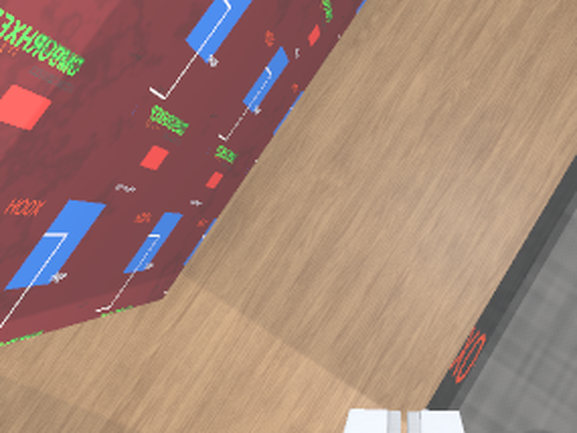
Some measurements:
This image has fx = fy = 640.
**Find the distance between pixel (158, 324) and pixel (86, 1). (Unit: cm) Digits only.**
61.4

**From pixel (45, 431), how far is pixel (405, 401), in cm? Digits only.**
45.7

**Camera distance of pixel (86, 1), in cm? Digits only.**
33.8

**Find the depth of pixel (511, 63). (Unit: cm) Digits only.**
84.6

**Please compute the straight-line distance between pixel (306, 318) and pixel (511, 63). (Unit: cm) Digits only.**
44.6

